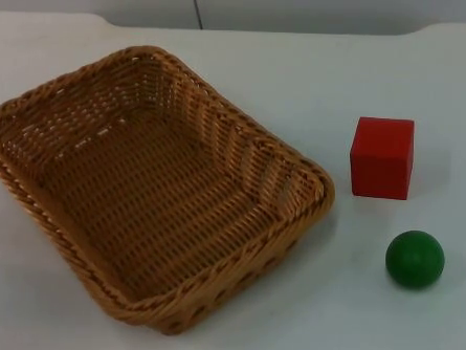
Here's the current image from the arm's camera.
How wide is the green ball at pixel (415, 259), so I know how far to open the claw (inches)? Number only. 1.7
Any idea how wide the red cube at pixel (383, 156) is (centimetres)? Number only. 5.1
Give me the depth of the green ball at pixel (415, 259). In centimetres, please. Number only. 45.5
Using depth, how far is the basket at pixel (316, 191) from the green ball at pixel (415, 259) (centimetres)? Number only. 8.9
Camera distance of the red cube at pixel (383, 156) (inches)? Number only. 20.0
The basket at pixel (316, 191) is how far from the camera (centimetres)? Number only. 47.2
